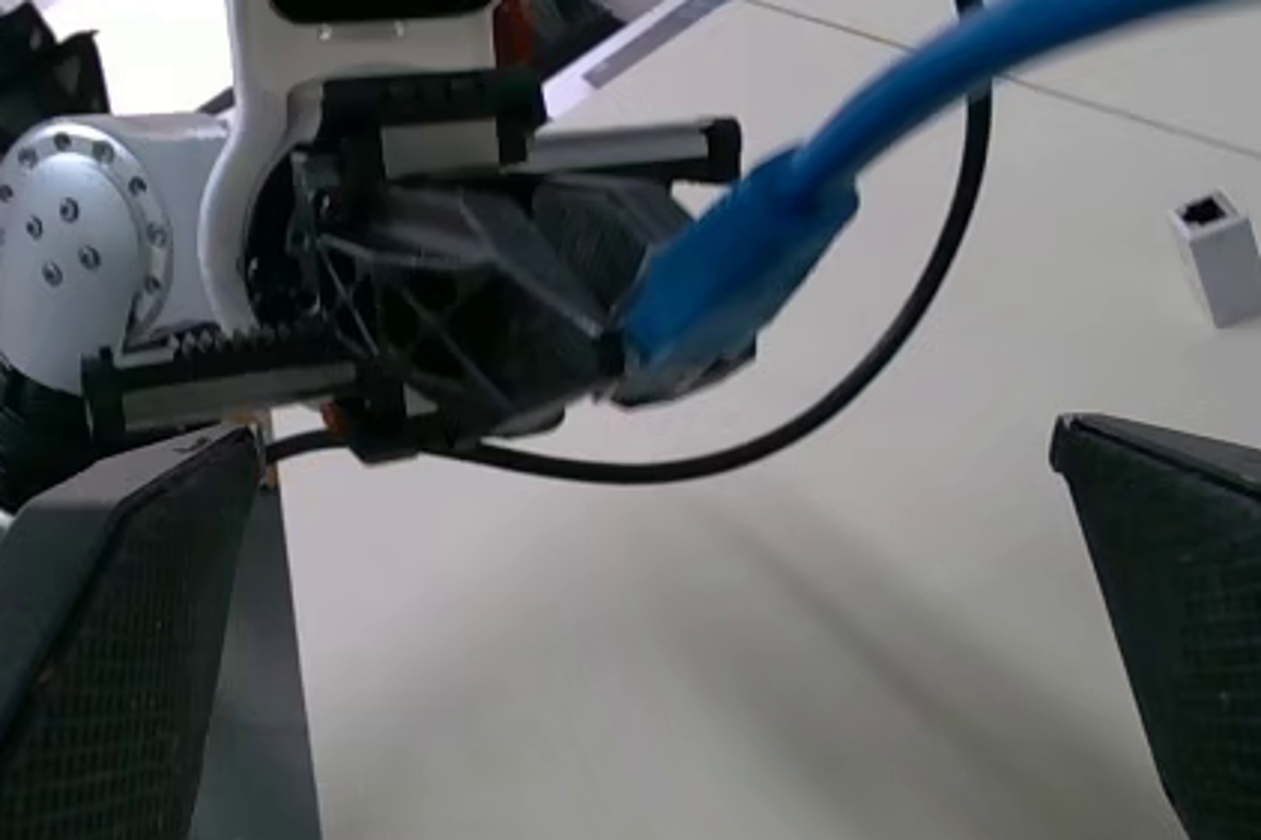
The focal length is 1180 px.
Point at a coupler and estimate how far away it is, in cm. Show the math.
Position in the image: (1214, 261)
Opposite edges: (1202, 198), (1242, 320)
Apparent size = sqrt((1242 - 1202)^2 + (320 - 198)^2) = 128 px
Real size: about 3.8 cm
Depth = focal length * real size / apparent size = 1180 * 3.8 / 128 = 35.0 cm
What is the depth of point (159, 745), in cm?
7.6
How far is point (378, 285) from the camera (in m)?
0.17
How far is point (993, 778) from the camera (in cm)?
27.7
